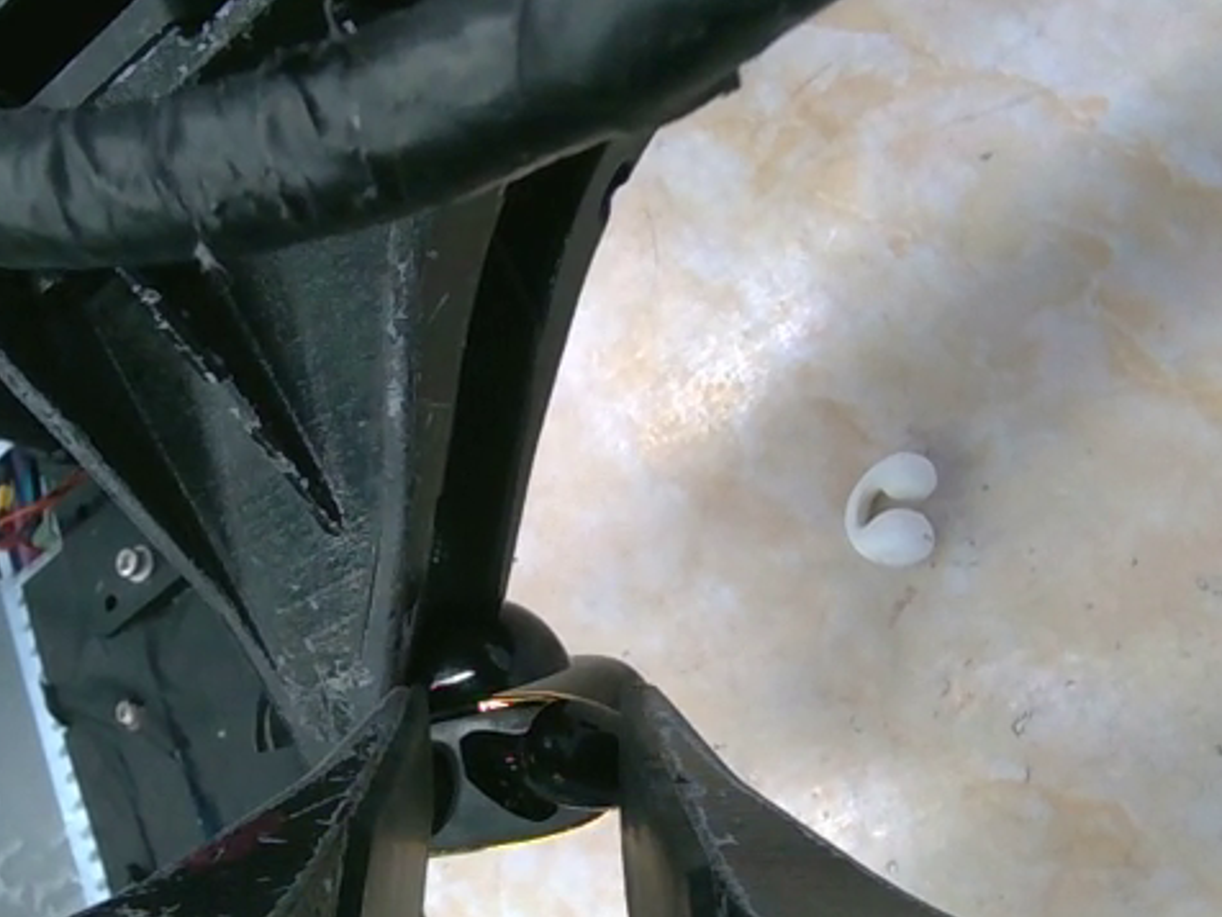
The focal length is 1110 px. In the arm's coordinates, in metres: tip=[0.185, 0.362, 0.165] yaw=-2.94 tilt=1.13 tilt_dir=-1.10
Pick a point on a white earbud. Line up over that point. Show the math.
White earbud: at (892, 535)
Going straight down, the gripper lands at: (525, 707)
Offset right in the image: about 0.023 m
Offset up in the image: about 0.047 m
Image right, in the arm's axes = (cos(yaw), sin(yaw)) = (cos(-2.94), sin(-2.94)) = (-0.980, -0.200)
Image up, in the arm's axes = (-sin(yaw), cos(yaw)) = (0.200, -0.980)
Move = offset right * image right + offset up * image up = 0.023 * (-0.980, -0.200) + 0.047 * (0.200, -0.980) = (-0.013, -0.051) m
New position = tip + move = (0.185, 0.362) + (-0.013, -0.051) = (0.172, 0.311) m
Distance to move = sqrt((-0.013)^2 + (-0.051)^2) = 0.053 m
Already lined up (within 0.02 m)? 0.053 >= 0.02, so no
